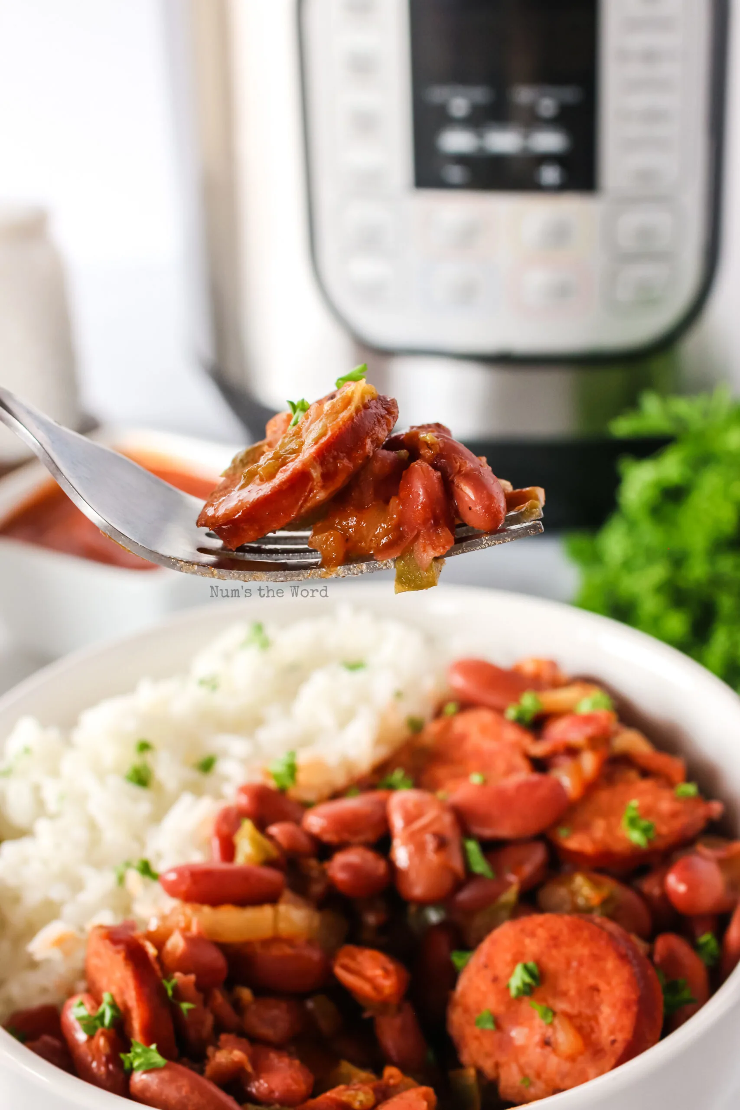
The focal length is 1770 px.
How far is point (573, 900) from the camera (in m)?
0.27
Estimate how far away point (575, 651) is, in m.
0.32
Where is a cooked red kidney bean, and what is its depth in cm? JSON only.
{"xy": [223, 884], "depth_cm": 26.1}
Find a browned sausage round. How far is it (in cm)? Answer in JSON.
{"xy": [570, 1002], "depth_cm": 24.6}
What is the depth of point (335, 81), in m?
0.35
